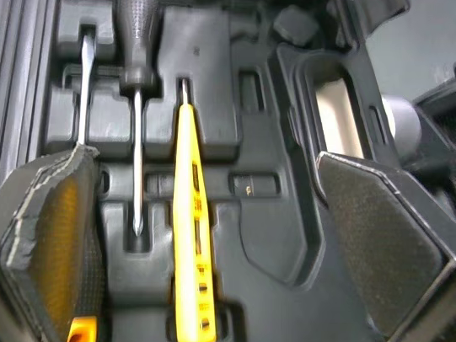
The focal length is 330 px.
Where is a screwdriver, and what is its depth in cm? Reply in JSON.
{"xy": [195, 294], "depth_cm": 13.3}
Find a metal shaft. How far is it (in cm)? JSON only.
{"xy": [138, 100], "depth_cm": 16.9}
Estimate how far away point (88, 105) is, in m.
0.165
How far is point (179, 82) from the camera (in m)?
0.180
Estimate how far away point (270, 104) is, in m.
0.189
